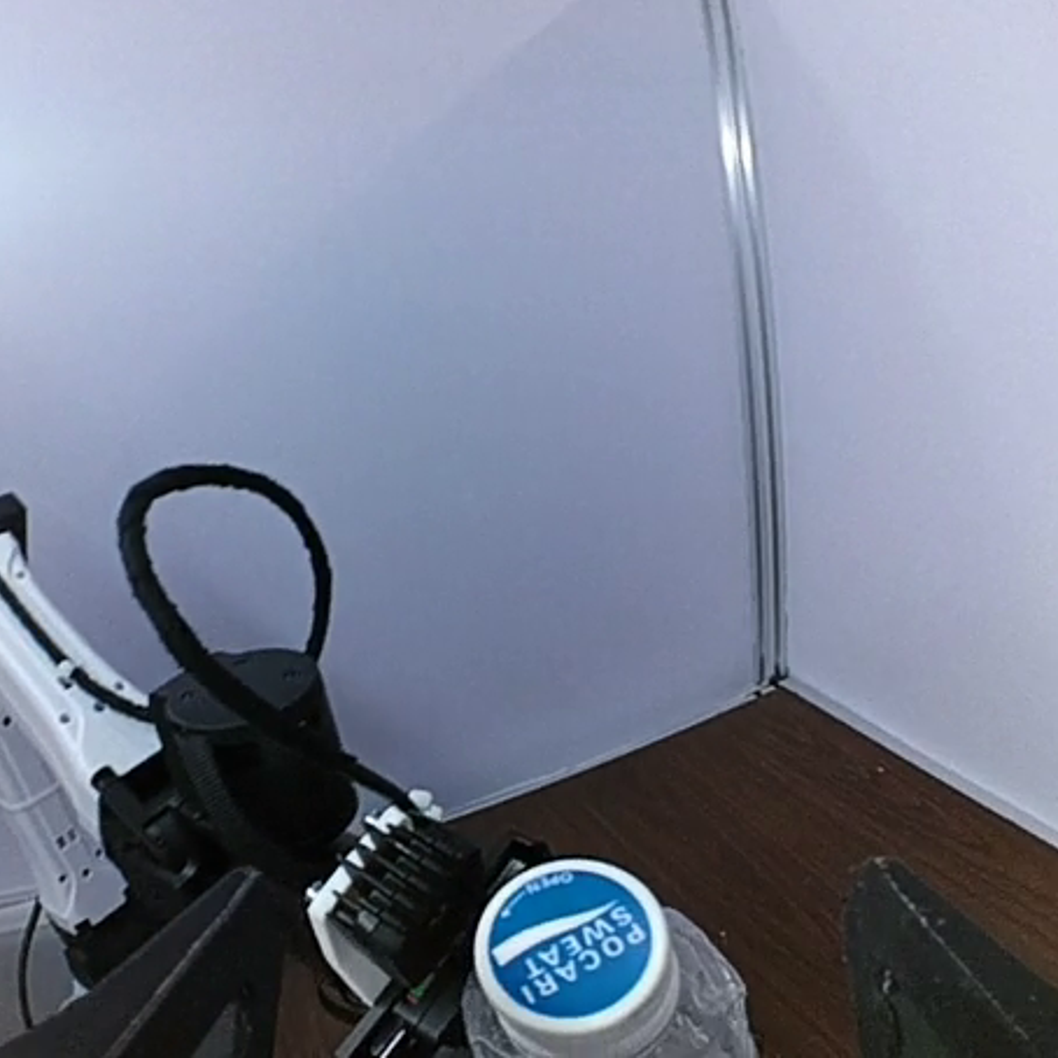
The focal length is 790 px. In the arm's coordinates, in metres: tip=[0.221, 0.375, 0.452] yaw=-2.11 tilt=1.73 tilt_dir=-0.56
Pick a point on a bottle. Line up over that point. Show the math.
Bottle: pixel (583, 965)
Where the gripper would land: (583, 1013)
Error right in the picture ≈ 0.001 m
Error up in the picture ≈ 0.006 m
Picture right, in the arm's axes = (cos(yaw), sin(yaw)) = (cos(-2.11), sin(-2.11)) = (-0.513, -0.858)
Picture up, in the arm's axes = (-sin(yaw), cos(yaw)) = (0.858, -0.513)
Move = error right · picture right + error up · picture up = 0.001 · (-0.513, -0.858) + 0.006 · (0.858, -0.513) = (0.005, -0.004) m
Goal = tip + move = (0.221, 0.375) + (0.005, -0.004) = (0.226, 0.371) m
Length of the move = √(0.005² + (-0.004)²) = 0.006 m
Lined up before the move (within 0.02 m)? 0.006 < 0.02, so yes
